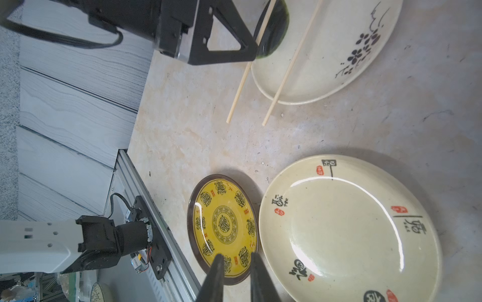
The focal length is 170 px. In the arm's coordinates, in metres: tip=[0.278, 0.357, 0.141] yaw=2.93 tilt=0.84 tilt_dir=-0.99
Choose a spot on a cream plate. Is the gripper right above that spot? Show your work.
Cream plate: at (339, 222)
Where the gripper would land: (239, 257)
Error right in the picture ≈ 0.031 m
Error up in the picture ≈ -0.001 m
Picture right, in the arm's axes = (cos(yaw), sin(yaw)) = (cos(2.93), sin(2.93)) = (-0.978, 0.210)
Picture up, in the arm's axes = (-sin(yaw), cos(yaw)) = (-0.210, -0.978)
Move = error right * picture right + error up * picture up = 0.031 * (-0.978, 0.210) + (-0.001) * (-0.210, -0.978) = (-0.030, 0.007) m
Goal = tip + move = (0.278, 0.357) + (-0.030, 0.007) = (0.248, 0.364) m
Length of the move = sqrt((-0.030)^2 + 0.007^2) = 0.031 m
Lined up (within 0.02 m)? 0.031 >= 0.02, so no
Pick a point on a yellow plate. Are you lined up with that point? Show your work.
Yellow plate: at (224, 222)
Where the gripper would land: (239, 257)
Error right in the picture ≈ -0.129 m
Error up in the picture ≈ -0.025 m (measured parallel to the ground, though from here the point appears above the landing spot)
Picture right, in the arm's axes = (cos(yaw), sin(yaw)) = (cos(2.93), sin(2.93)) = (-0.978, 0.210)
Picture up, in the arm's axes = (-sin(yaw), cos(yaw)) = (-0.210, -0.978)
Move = error right * picture right + error up * picture up = -0.129 * (-0.978, 0.210) + (-0.025) * (-0.210, -0.978) = (0.131, -0.003) m
Goal = tip + move = (0.278, 0.357) + (0.131, -0.003) = (0.409, 0.354) m
Length of the move = sqrt(0.131^2 + (-0.003)^2) = 0.131 m
Lined up (within 0.02 m)? 0.131 >= 0.02, so no
